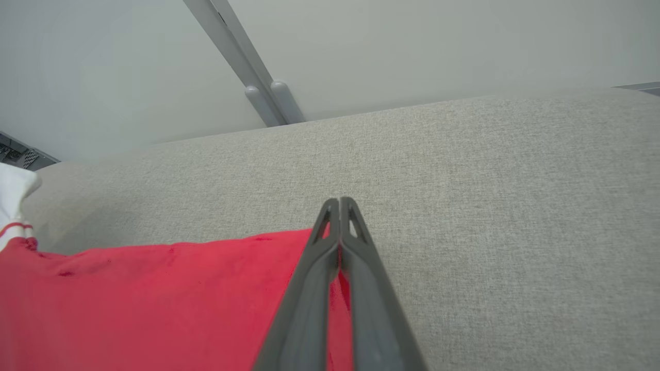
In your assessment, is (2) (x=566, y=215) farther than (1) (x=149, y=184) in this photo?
No

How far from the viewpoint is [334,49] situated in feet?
1.650

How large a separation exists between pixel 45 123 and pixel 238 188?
1015 millimetres

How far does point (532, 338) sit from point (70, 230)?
467 mm

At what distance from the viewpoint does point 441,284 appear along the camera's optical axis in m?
0.173

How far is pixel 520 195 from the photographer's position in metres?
0.192

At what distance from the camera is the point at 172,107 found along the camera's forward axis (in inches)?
27.07

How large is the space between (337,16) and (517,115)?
35.5 centimetres

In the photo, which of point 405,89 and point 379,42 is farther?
point 405,89

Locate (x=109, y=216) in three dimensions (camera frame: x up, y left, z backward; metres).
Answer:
(-0.038, 0.261, -0.295)

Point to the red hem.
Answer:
(154, 298)

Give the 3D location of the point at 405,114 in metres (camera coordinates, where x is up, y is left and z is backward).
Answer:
(0.074, -0.080, -0.270)

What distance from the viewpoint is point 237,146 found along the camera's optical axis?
31.1cm

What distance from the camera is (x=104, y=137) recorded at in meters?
0.835

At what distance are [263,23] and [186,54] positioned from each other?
201mm

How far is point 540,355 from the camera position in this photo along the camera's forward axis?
0.141 m

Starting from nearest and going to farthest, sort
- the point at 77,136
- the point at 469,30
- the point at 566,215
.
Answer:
the point at 566,215 < the point at 469,30 < the point at 77,136

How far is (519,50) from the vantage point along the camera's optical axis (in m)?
0.463
